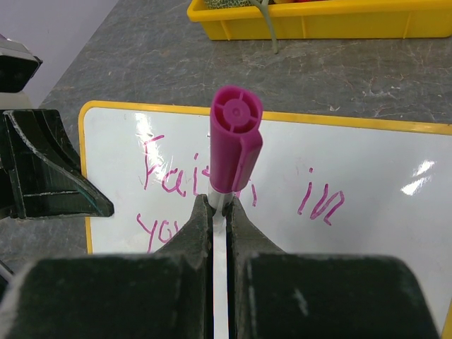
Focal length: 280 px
The magenta cap seen at (236, 109): how wide (inches)?
0.5
Checking: how far is the whiteboard seen at (344, 190) from my camera right now (inches)?
6.8
please estimate depth for the magenta cap seen at (236, 109)
Measure in inches.
2.4
